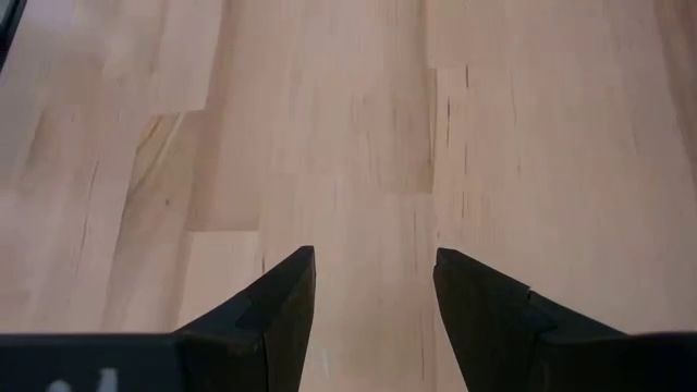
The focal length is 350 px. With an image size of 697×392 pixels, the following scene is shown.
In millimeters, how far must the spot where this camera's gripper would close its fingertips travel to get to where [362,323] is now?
69

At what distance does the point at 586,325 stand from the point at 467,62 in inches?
6.50

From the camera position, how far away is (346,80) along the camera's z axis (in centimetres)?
20.6

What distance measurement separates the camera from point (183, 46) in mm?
243

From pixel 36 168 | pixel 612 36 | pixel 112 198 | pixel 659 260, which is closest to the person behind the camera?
pixel 659 260

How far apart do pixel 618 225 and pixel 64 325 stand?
0.29 m

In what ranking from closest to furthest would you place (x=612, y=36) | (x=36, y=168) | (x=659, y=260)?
(x=659, y=260) < (x=612, y=36) < (x=36, y=168)

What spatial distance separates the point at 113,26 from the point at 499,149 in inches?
11.41

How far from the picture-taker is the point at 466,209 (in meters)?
0.17

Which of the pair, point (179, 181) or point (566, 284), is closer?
point (566, 284)

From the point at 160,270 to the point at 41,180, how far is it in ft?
0.40

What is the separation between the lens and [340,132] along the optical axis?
0.646 feet

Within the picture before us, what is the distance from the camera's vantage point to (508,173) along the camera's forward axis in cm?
17.1

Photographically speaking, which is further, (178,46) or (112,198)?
(178,46)

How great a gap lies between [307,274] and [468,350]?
4.3 cm

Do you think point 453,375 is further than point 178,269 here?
No

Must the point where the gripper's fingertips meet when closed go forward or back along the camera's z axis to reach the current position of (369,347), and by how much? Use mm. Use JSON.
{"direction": "forward", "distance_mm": 52}

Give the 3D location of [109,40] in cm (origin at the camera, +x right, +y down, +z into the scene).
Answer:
(-17.9, -11.8, 26.2)

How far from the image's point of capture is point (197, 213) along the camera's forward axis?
202mm

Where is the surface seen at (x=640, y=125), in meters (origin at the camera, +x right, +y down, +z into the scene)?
(0.138, -0.034, 0.163)

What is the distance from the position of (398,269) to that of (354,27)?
5.83 inches

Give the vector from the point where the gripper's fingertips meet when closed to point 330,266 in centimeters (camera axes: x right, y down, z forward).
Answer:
(-1.9, 1.6, 6.7)

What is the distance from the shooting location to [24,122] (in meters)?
0.26

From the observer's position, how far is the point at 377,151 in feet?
0.62

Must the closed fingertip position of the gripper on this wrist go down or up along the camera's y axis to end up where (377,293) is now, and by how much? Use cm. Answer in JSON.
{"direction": "down", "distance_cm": 2.7}

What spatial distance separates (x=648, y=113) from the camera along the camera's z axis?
0.16 m

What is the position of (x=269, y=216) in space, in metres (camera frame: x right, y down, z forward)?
(-0.042, 0.010, 0.191)
